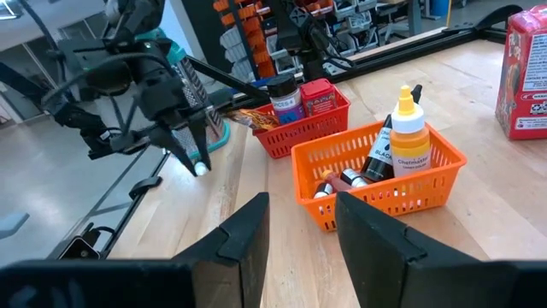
<question>Which vertical edge of the frame is not the closest one to the yellow-capped bottle near (408,135), left or right?</question>
<answer>Left.</answer>
<question>To slide the red cereal carton near (521,108) away from the centre of the photo, which side of it should you push on, left or right?</question>
<answer>Left.</answer>
<question>Going by the picture, should the yellow-capped bottle near (408,135) be shifted left or right to make it more off-centre?</question>
<answer>Right.</answer>
